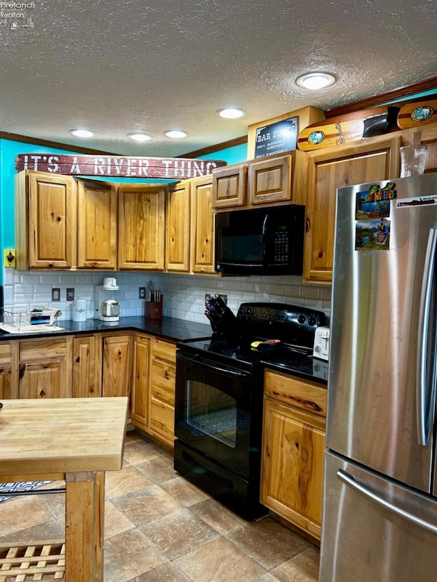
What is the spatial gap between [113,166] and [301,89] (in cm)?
166

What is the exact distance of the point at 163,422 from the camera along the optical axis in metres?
3.22

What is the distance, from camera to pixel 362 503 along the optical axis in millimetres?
1729

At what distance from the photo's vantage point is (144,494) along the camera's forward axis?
273cm

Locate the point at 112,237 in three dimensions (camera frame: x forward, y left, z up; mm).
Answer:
(3672, 907, 455)

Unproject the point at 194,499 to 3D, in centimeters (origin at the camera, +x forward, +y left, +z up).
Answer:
(269, 15, -130)

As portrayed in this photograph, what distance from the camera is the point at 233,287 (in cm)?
347

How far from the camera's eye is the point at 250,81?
2279 mm

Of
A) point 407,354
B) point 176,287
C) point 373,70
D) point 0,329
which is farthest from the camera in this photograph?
point 176,287

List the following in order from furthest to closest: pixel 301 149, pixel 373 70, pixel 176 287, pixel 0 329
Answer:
pixel 176 287 → pixel 0 329 → pixel 301 149 → pixel 373 70

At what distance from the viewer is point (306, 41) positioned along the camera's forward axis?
6.06 feet

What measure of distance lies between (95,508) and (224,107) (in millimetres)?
2286

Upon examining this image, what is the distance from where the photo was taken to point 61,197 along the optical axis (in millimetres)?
3410

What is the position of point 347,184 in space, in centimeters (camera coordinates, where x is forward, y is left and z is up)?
(226, -68, 56)

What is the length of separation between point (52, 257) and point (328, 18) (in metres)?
2.57

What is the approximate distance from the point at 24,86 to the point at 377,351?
232 centimetres

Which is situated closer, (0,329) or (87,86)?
(87,86)

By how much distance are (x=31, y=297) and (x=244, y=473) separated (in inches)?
90.2

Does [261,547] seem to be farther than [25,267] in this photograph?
No

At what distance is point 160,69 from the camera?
7.08ft

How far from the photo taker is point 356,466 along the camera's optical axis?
1757 mm

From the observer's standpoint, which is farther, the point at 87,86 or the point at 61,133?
the point at 61,133

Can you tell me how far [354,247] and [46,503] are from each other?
2.34 meters
